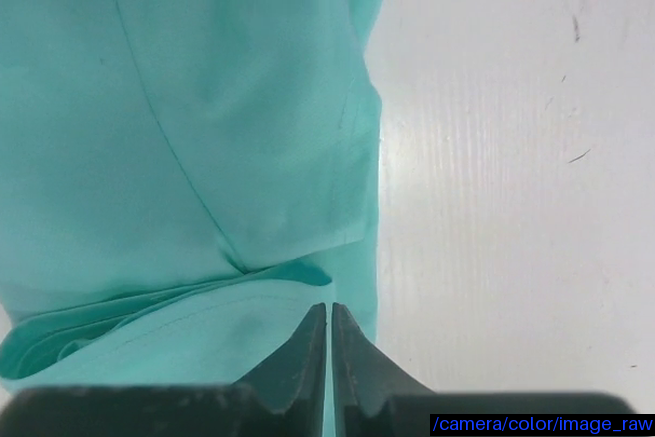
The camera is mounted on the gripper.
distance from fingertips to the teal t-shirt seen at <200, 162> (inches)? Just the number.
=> 3.6
